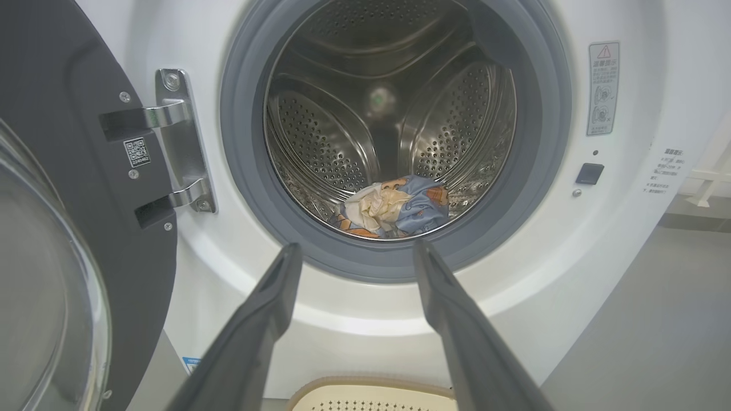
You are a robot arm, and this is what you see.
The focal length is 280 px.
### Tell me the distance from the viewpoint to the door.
Around 16.0 cm

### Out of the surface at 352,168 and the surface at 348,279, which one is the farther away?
The surface at 352,168

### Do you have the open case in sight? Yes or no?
No

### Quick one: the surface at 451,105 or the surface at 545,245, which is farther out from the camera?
The surface at 451,105

